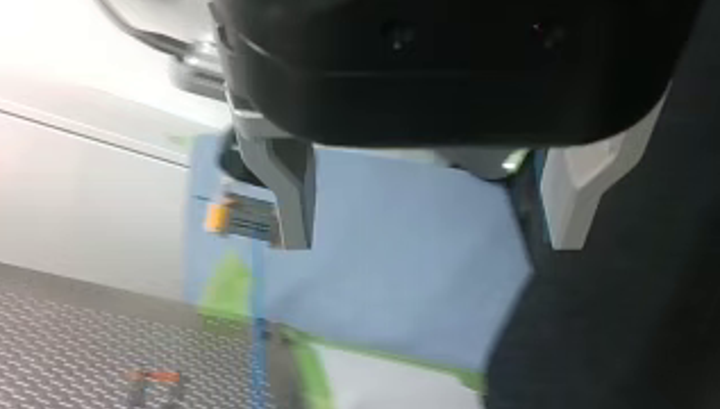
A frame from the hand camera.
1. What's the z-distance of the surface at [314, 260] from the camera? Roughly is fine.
47 inches
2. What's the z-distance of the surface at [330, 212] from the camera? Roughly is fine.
50 inches
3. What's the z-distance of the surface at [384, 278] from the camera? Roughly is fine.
48 inches
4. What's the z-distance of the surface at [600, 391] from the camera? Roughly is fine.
33 inches
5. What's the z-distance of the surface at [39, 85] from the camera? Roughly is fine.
52 inches
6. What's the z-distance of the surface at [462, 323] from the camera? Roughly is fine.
47 inches
